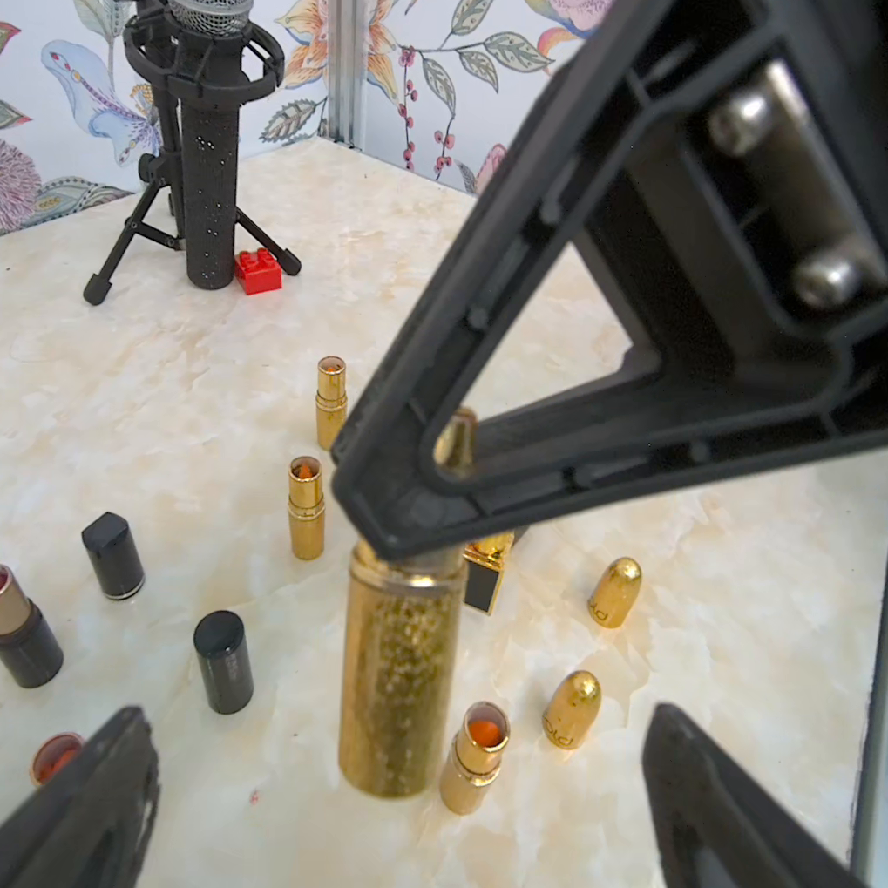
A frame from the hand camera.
(1) How much does the wrist need to advance for the fingertips to be even with the black cap @ (110,547)? Use cm. Roughly is fine.
Solution: Roughly 15 cm.
(2) right shift needed to reach the black cap @ (110,547)? Write 1 for yes and 0 for no.
Solution: 0
